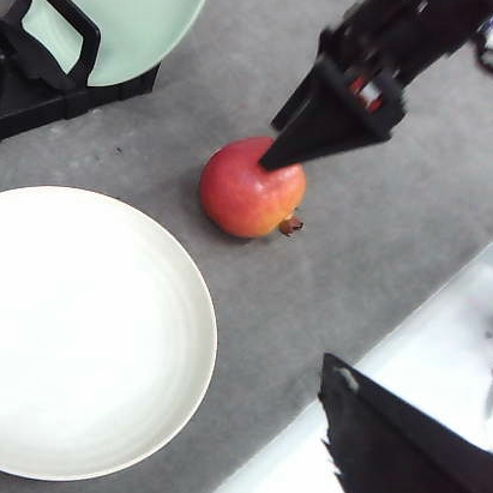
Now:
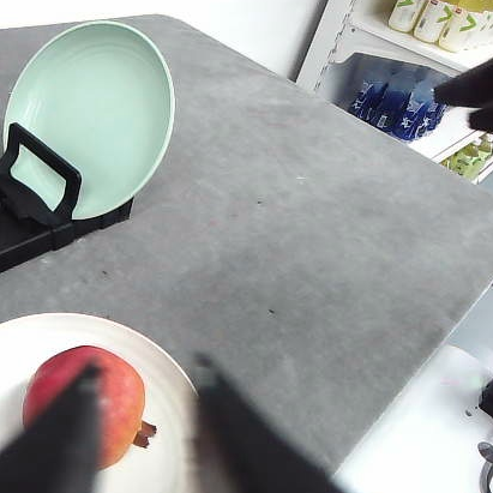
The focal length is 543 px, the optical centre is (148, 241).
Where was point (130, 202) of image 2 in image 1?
[154, 71]
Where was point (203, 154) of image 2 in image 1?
[243, 25]
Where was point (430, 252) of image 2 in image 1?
[478, 160]
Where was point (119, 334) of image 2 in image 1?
[128, 216]
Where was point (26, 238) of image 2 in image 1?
[36, 101]
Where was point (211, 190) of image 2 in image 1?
[247, 67]
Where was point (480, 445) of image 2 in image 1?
out of view
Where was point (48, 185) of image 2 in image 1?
[63, 42]
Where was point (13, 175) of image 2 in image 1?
[25, 28]
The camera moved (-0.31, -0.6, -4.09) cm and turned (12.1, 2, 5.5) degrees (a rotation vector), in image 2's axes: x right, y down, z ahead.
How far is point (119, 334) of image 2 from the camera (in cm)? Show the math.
Same point in image 1: (128, 216)
Lens distortion: small
Corrected for the turn = (128, 216) rotated by (-12.1, -2, -5.5) degrees = (112, 334)
Parallax in x = 112 − 119 = -7 px, too small to triangulate
Estimated depth ≈ 44.2 cm
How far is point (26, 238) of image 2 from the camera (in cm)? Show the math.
Same point in image 1: (36, 101)
Lens distortion: small
Corrected for the turn = (36, 101) rotated by (-12.1, -2, -5.5) degrees = (12, 230)
Parallax in x = 12 − 26 = -14 px
Pixels from centre = 12 − 148 = -136 px
Depth = (focal length × move right − pixels from centre × move ahead) / parallax = (543 × (-0.31) − (-136) × (-4.09)) / (-14) = (-168.33 − 556.24) / (-14) = -724.57 / (-14) = 51.8 cm
